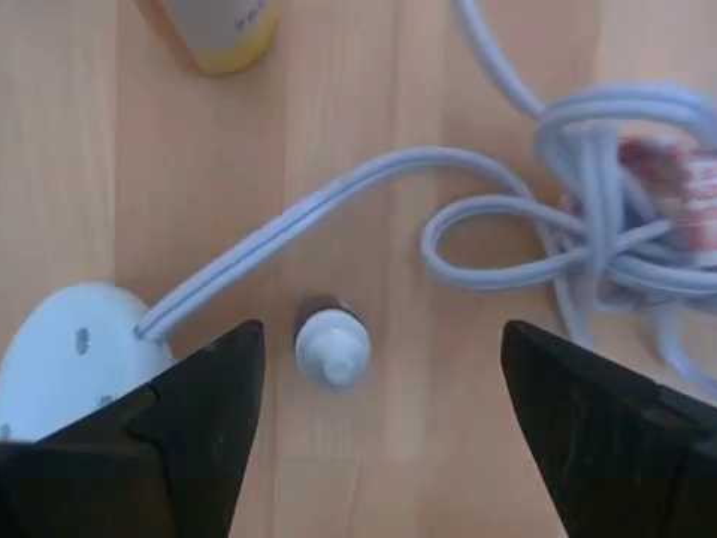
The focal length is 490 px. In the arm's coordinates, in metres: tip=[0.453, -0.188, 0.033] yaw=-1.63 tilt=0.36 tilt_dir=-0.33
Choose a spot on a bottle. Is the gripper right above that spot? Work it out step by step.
Bottle: at (332, 345)
Spot straight below the gripper: (377, 352)
Error right in the picture ~ -0.010 m
Error up in the picture ~ 0.002 m
Picture right, in the arm's axes = (cos(yaw), sin(yaw)) = (cos(-1.63), sin(-1.63)) = (-0.059, -0.998)
Picture up, in the arm's axes = (-sin(yaw), cos(yaw)) = (0.998, -0.059)
Move = error right * picture right + error up * picture up = -0.010 * (-0.059, -0.998) + 0.002 * (0.998, -0.059) = (0.003, 0.010) m
Goal = tip + move = (0.453, -0.188) + (0.003, 0.010) = (0.456, -0.178) m
Length of the move = sqrt(0.003**2 + 0.010**2) = 0.010 m
Lined up (within 0.02 m)? 0.010 < 0.02, so yes
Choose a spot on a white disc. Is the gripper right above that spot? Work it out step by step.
White disc: at (61, 359)
Spot straight below the gripper: (377, 352)
Error right in the picture ~ -0.074 m
Error up in the picture ~ -0.003 m
Picture right, in the arm's axes = (cos(yaw), sin(yaw)) = (cos(-1.63), sin(-1.63)) = (-0.059, -0.998)
Picture up, in the arm's axes = (-sin(yaw), cos(yaw)) = (0.998, -0.059)
Move = error right * picture right + error up * picture up = -0.074 * (-0.059, -0.998) + (-0.003) * (0.998, -0.059) = (0.001, 0.074) m
Goal = tip + move = (0.453, -0.188) + (0.001, 0.074) = (0.454, -0.114) m
Length of the move = sqrt(0.001**2 + 0.074**2) = 0.074 m
Lined up (within 0.02 m)? 0.074 >= 0.02, so no
